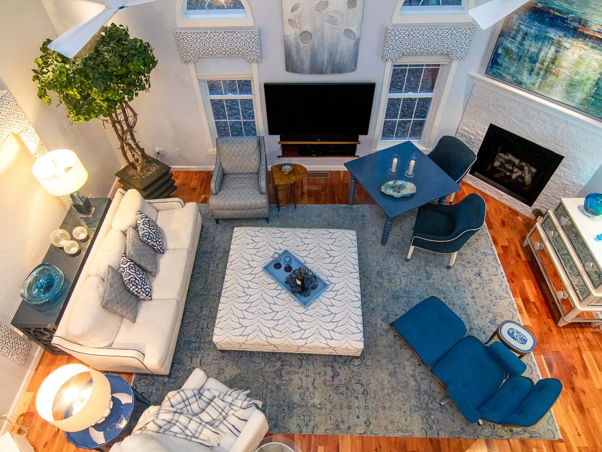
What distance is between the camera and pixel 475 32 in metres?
4.35

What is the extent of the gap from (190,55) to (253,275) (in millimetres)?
2719

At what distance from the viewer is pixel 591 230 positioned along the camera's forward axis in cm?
384

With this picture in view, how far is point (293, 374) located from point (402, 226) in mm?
2425

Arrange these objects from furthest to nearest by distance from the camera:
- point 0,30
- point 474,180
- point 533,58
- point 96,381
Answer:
point 474,180 → point 533,58 → point 0,30 → point 96,381

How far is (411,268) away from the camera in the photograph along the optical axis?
14.7 ft

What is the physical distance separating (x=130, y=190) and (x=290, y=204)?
6.83 feet

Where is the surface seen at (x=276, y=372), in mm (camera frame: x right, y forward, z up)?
(-251, 3685, -1469)

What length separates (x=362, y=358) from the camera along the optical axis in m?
3.76

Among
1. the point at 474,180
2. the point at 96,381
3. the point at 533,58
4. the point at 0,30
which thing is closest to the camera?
the point at 96,381

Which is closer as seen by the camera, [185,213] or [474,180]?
[185,213]

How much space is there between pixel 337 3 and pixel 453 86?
1.90m

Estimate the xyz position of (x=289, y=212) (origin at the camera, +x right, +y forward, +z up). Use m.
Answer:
(-0.17, 5.10, 0.18)

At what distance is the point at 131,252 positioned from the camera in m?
3.69

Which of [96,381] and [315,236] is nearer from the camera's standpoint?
[96,381]

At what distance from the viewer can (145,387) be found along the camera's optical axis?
3610 mm

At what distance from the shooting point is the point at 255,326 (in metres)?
3.56

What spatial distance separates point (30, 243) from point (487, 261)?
5158mm

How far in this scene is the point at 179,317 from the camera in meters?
3.85

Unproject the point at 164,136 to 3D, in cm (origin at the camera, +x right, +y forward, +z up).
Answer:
(-199, 532, 130)

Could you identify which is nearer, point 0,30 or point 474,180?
point 0,30

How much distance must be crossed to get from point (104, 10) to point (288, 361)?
3712mm

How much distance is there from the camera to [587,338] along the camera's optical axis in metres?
3.94
